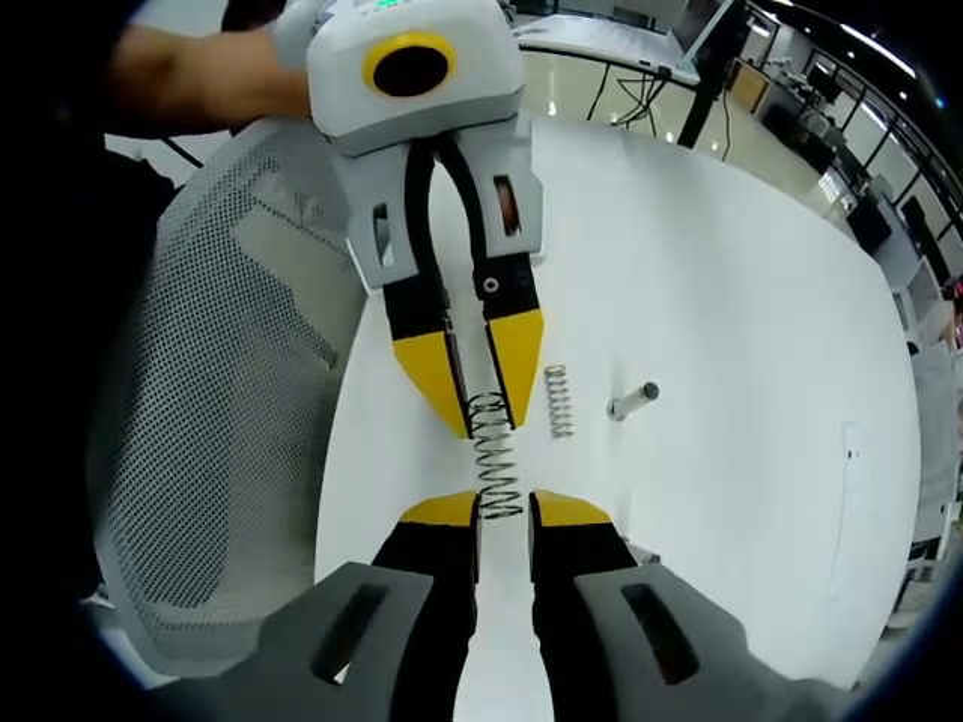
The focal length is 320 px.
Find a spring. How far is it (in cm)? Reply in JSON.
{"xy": [557, 376], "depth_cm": 23.4}
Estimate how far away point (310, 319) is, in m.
0.284
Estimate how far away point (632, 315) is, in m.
0.255
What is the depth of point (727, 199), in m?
0.334
